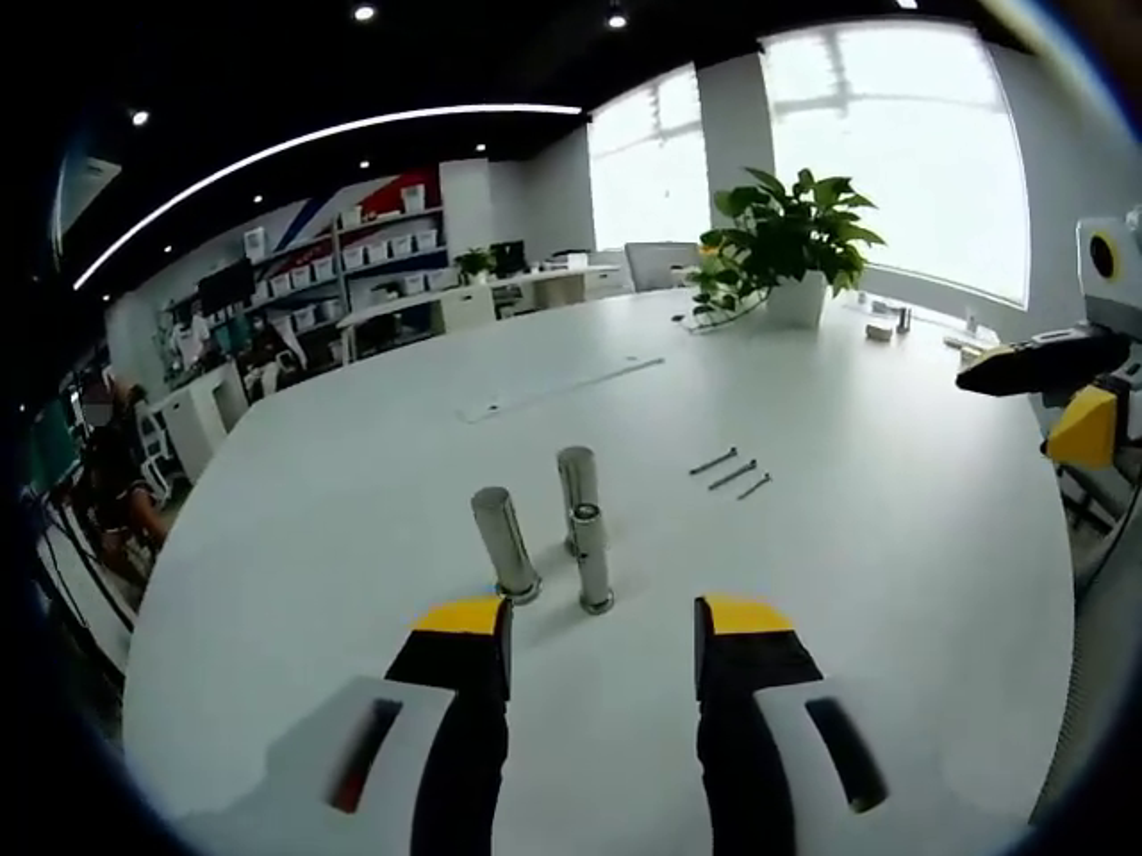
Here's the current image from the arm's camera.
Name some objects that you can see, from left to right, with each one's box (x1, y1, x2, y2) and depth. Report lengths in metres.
1. white storage bin: [293, 305, 316, 332], 3.760 m
2. white desk: [337, 266, 619, 364], 2.742 m
3. white storage bin: [366, 239, 389, 264], 3.967 m
4. white storage bin: [401, 184, 426, 212], 4.004 m
5. white storage bin: [401, 273, 426, 296], 4.394 m
6. potted green plant: [455, 248, 494, 285], 3.032 m
7. silver metal cylinder: [471, 487, 541, 605], 0.183 m
8. silver metal cylinder: [557, 446, 600, 556], 0.189 m
9. silver metal cylinder: [571, 503, 614, 615], 0.176 m
10. gray office chair: [625, 243, 699, 292], 1.622 m
11. potted green plant: [691, 168, 883, 328], 0.614 m

